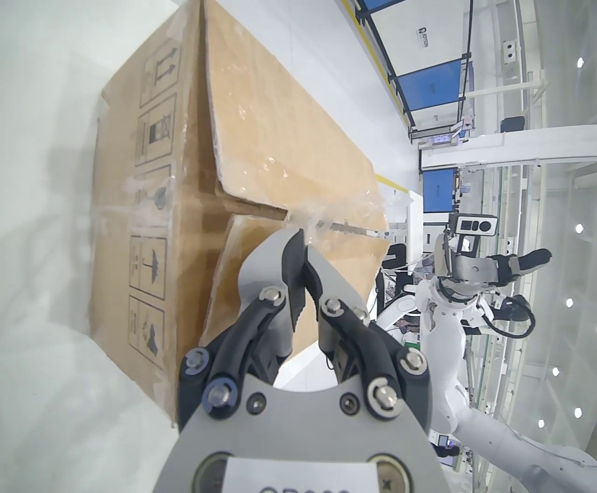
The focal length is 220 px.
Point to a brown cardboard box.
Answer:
[280, 130]

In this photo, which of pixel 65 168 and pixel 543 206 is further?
pixel 543 206

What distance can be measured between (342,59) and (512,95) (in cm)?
687.8

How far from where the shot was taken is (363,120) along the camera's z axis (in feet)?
8.060

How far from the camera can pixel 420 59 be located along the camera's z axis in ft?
9.400

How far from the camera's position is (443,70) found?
3062 mm

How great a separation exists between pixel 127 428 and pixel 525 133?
808.4 cm

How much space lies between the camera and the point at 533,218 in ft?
21.517

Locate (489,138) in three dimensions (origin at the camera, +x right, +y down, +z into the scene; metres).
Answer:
(4.820, -2.841, 5.575)

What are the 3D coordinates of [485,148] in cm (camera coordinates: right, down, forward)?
(479.1, -260.1, 567.7)

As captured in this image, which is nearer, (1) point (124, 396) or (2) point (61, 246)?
(2) point (61, 246)

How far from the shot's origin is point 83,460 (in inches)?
7.55

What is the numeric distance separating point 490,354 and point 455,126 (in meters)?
7.884

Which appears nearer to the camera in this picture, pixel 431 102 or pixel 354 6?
pixel 354 6

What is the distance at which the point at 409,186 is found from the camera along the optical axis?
525.5cm

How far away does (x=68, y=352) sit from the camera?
0.611 feet

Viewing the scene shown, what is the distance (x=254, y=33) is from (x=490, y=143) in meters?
7.027

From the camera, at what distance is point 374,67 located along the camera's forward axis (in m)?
2.729
